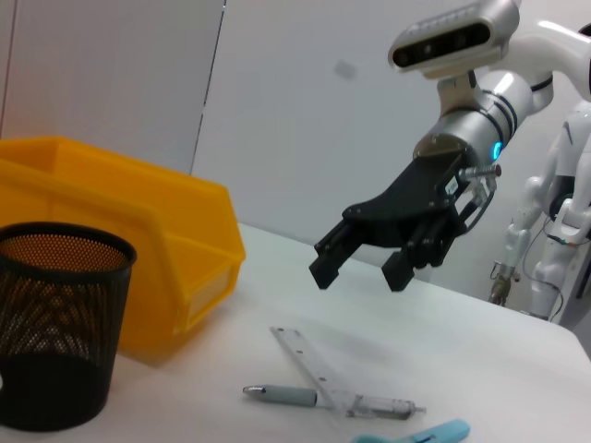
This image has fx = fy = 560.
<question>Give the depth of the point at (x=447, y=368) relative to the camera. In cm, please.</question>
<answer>Close to 56.1 cm.</answer>
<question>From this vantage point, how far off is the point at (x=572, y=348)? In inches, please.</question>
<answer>Its depth is about 28.1 in.</answer>
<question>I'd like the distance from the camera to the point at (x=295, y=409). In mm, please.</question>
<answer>421 mm, roughly.</answer>
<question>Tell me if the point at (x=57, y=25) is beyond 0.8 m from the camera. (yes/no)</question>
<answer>No.</answer>
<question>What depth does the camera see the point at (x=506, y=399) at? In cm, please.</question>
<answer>Roughly 52.9 cm.</answer>
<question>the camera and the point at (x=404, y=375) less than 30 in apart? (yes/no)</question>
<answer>Yes.</answer>
